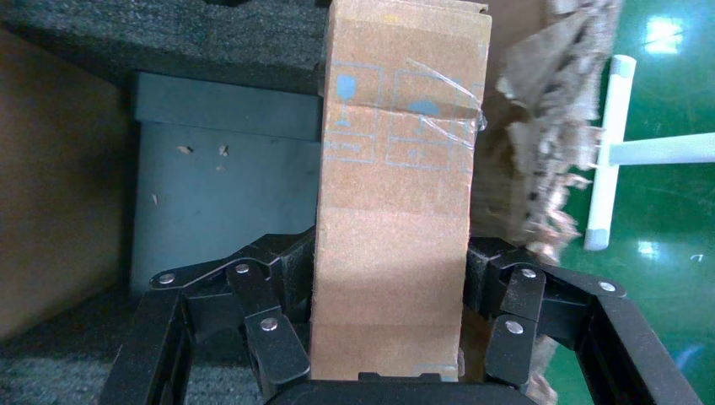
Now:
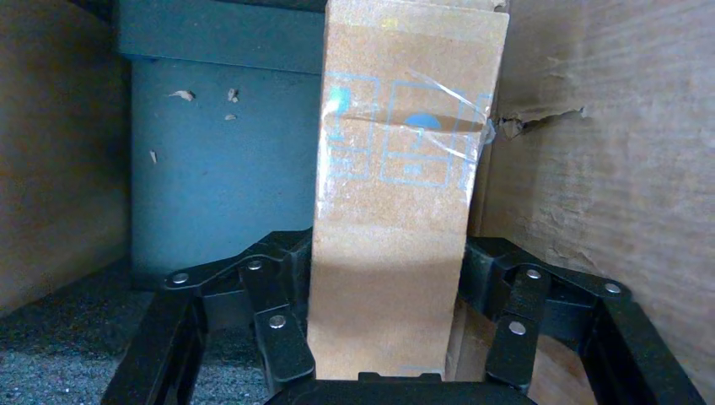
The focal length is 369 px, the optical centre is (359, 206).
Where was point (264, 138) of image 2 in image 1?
[247, 185]
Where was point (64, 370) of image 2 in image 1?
[84, 372]
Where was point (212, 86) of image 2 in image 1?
[207, 144]
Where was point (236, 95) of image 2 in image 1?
[226, 150]
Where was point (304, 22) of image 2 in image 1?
[283, 100]
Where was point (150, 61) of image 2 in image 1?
[157, 124]
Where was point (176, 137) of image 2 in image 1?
[175, 184]
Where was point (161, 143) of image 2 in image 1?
[162, 188]
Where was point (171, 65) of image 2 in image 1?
[175, 127]
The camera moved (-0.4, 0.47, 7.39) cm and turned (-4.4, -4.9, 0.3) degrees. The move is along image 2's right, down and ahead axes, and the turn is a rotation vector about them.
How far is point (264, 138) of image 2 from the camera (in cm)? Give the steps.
In image 1: (247, 185)
Lens distortion: small
Without the rotation = (247, 185) rotated by (4.4, 4.9, -0.3) degrees = (280, 158)
Shift in y = 158 − 138 = 20 px
Pixels from centre = 158 − 206 = -48 px
Depth = (focal length × move down − pixels from centre × move ahead) ÷ shift = (369 × 0.47 − (-48) × 7.39) ÷ 20 = (173.43 − (-354.72)) ÷ 20 = 528.15 ÷ 20 = 26.4 cm
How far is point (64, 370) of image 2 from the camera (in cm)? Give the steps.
In image 1: (84, 372)
Lens distortion: small
Without the rotation = (84, 372) rotated by (4.4, 4.9, -0.3) degrees = (138, 332)
Shift in x = 138 − 64 = 74 px
Pixels from centre = 138 − 359 = -221 px
Depth = (focal length × move right − pixels from centre × move ahead) ÷ shift = (369 × (-0.4) − (-221) × 7.39) ÷ 74 = (-147.6 − (-1633.19)) ÷ 74 = 1485.59 ÷ 74 = 20.1 cm
